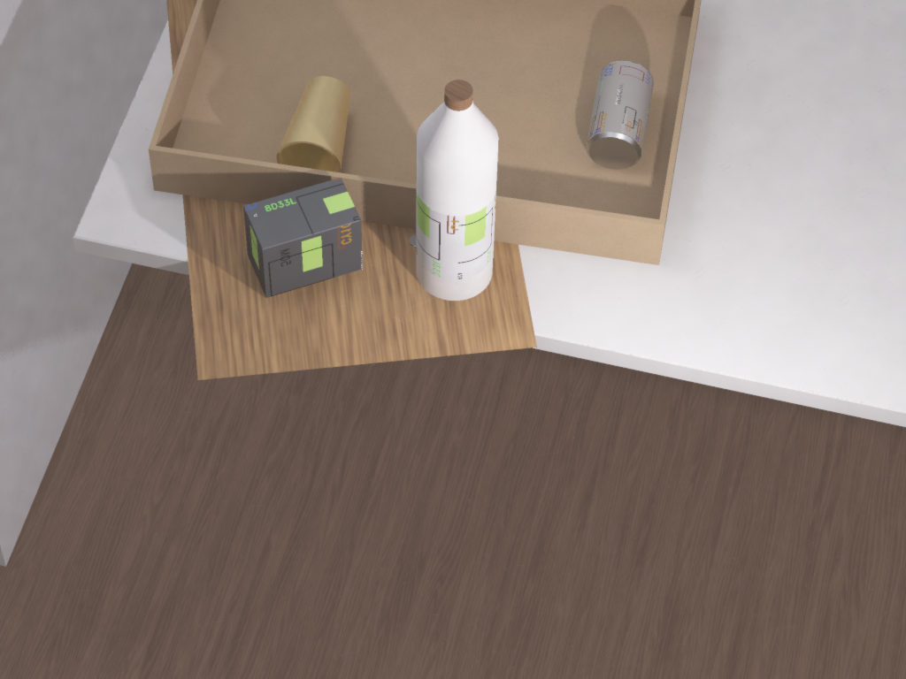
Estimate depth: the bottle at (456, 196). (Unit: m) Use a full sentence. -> The bottle at (456, 196) is at a depth of 2.59 metres.
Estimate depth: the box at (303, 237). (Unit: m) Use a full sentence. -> The box at (303, 237) is at a depth of 2.68 metres.
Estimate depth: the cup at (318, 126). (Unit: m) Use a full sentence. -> The cup at (318, 126) is at a depth of 2.80 metres.
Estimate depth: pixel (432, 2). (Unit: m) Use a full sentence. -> Pixel (432, 2) is at a depth of 3.01 metres.
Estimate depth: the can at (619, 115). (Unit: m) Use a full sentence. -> The can at (619, 115) is at a depth of 2.82 metres.
